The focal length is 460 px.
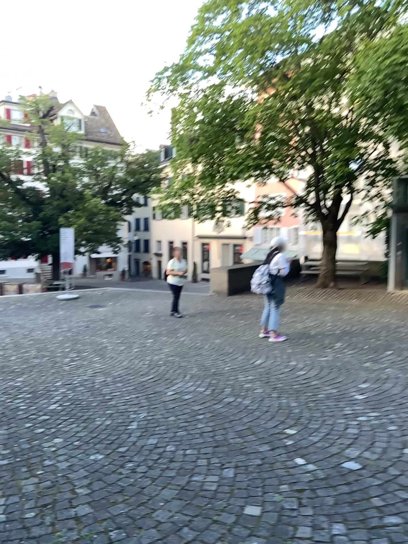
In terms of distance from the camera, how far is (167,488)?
8.28 feet

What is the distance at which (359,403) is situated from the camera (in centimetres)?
368

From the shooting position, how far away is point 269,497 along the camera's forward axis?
2.38 meters

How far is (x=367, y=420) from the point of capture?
3.33 metres

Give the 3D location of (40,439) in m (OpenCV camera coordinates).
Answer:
(-1.18, 1.26, 3.29)

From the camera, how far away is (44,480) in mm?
2686

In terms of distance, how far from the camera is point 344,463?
2.70 meters

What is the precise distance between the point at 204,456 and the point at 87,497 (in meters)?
0.76

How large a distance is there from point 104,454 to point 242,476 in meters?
0.95

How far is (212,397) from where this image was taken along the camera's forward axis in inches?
161

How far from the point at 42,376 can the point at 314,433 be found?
311 cm

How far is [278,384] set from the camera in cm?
435

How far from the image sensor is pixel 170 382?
461cm

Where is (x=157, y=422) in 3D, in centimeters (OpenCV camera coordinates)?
(-35, 121, 352)

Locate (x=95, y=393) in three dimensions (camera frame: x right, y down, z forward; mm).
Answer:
(-1023, 1210, 4332)
